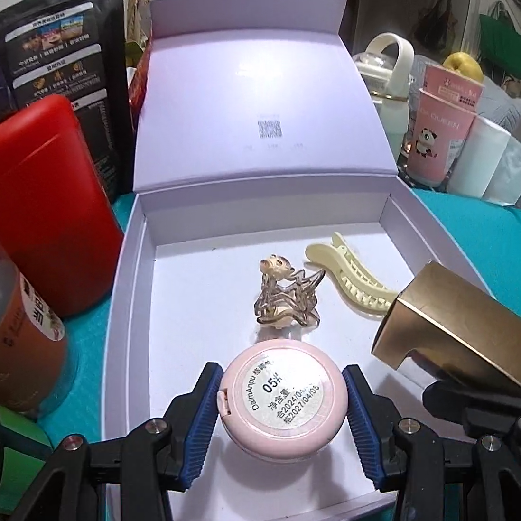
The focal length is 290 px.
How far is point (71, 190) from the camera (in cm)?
14.1
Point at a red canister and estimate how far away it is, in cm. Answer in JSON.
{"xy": [39, 201], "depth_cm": 12.2}
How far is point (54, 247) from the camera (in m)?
0.145
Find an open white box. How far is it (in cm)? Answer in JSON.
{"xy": [128, 277], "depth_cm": 15.9}
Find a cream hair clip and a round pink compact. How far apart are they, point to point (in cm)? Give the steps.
Cream hair clip: pixel (352, 279), depth ≈ 20.5 cm
Round pink compact: pixel (283, 402), depth ≈ 9.8 cm
Difference in the image plane ≈ 7.1 cm
Depth difference = 20.5 - 9.8 = 10.7 cm
Distance = √(difference in the image plane² + depth difference²) = √(7.1² + 10.7²) = 12.8 cm
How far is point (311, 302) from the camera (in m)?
0.190
